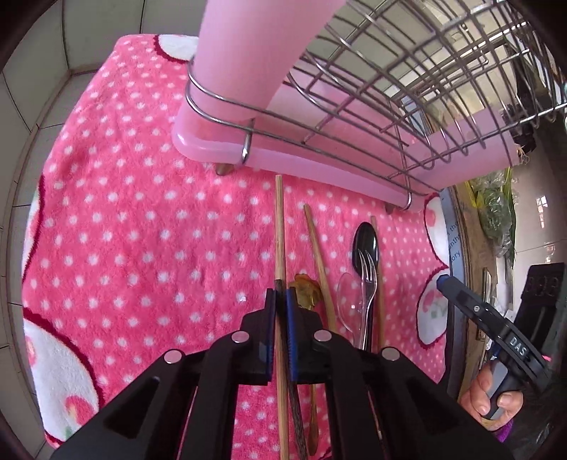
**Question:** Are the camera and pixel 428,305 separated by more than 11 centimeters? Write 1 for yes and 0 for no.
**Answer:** 1

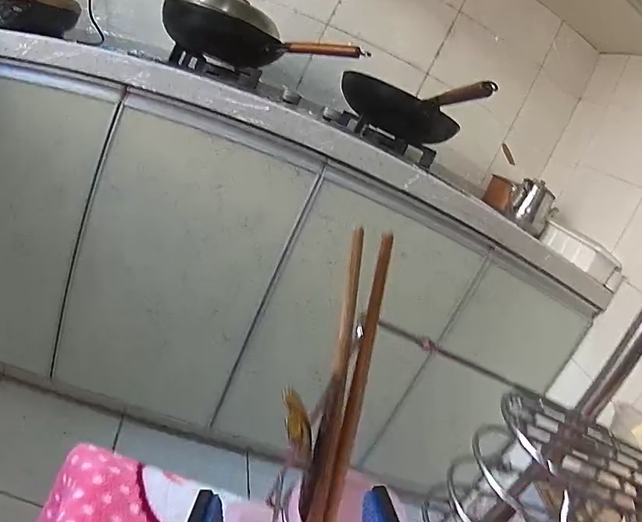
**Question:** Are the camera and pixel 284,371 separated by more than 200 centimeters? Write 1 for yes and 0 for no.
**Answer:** 0

